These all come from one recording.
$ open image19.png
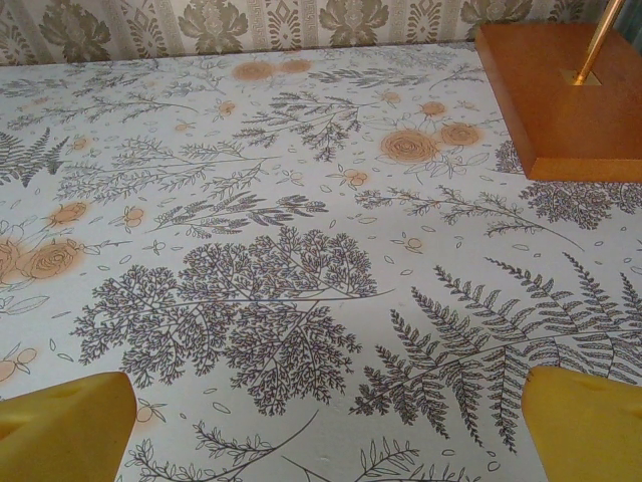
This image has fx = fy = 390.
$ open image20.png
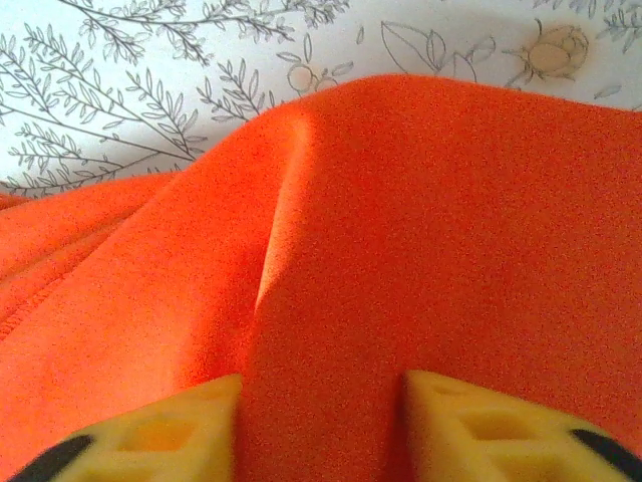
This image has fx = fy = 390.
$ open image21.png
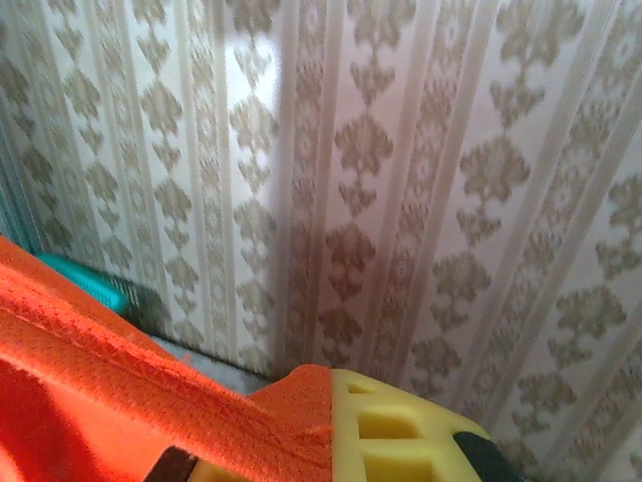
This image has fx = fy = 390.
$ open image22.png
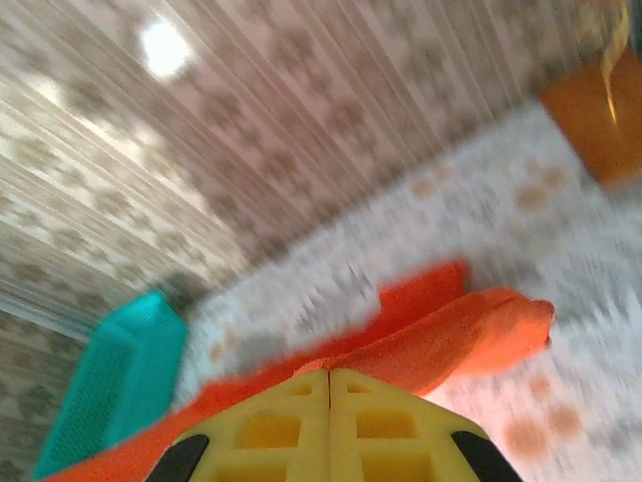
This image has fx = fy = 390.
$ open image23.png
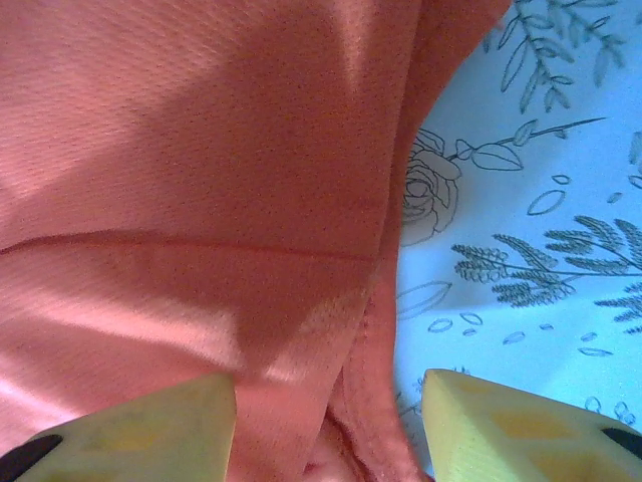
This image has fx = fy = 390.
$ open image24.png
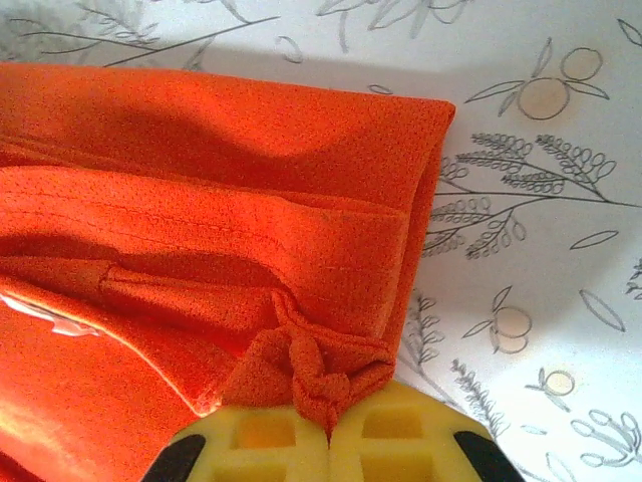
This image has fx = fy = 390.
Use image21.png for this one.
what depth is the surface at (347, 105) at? 428 millimetres
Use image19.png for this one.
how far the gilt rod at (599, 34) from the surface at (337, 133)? 204 millimetres
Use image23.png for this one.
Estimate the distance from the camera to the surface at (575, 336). 109 millimetres
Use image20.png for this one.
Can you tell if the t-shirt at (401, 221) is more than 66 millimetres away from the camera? yes
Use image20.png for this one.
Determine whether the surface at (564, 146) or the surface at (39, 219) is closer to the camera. the surface at (564, 146)
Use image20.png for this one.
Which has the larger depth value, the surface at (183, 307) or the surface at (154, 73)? the surface at (154, 73)
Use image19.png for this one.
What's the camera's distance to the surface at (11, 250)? 233 millimetres
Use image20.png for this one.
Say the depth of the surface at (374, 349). 93 millimetres
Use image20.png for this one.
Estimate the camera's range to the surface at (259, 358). 82 millimetres
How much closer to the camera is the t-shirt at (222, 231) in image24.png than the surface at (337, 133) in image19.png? 198 millimetres
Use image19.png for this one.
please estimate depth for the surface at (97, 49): 406 millimetres
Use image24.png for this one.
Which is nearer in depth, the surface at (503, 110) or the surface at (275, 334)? the surface at (275, 334)
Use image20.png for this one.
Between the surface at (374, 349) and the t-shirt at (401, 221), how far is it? 32 millimetres
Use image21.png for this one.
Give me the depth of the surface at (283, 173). 497 millimetres
